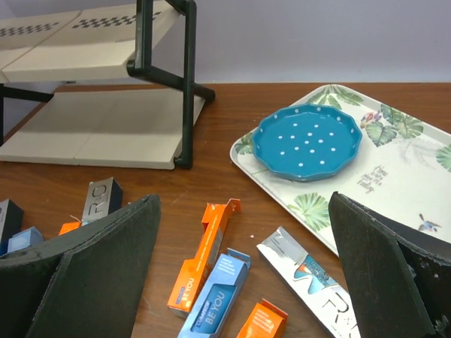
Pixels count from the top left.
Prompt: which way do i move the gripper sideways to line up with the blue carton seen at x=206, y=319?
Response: left

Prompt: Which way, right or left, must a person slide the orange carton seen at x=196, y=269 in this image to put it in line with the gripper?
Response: right

